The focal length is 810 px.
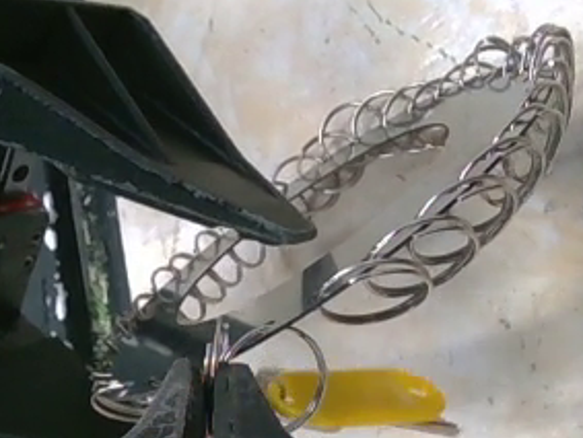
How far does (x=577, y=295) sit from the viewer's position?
0.23 metres

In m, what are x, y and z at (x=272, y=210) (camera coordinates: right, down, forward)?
(-0.004, -0.002, 0.185)

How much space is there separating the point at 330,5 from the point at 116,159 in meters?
0.15

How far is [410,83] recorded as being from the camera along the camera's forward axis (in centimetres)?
27.1

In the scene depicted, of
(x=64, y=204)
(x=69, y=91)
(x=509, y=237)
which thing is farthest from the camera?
(x=64, y=204)

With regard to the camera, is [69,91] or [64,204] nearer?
[69,91]

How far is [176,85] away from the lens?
0.21 metres

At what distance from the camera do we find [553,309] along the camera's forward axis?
0.23 m

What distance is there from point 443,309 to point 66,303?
0.611ft

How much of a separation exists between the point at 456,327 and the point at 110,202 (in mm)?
188

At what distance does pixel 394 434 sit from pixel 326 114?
0.11 metres

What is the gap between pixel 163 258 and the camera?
1.073 ft

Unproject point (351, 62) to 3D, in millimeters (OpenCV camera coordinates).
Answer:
(20, -54, 287)

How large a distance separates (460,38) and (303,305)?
0.468ft

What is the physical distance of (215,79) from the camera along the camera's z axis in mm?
325

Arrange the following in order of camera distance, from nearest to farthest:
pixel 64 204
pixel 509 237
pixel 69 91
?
pixel 69 91, pixel 509 237, pixel 64 204

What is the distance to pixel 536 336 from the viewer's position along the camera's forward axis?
23.2 cm

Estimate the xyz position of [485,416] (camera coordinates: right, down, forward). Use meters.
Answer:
(0.056, 0.058, 0.236)

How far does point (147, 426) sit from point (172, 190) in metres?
0.08

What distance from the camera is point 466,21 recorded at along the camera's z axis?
262 mm

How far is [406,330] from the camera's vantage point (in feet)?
0.84

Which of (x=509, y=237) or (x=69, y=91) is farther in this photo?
(x=509, y=237)
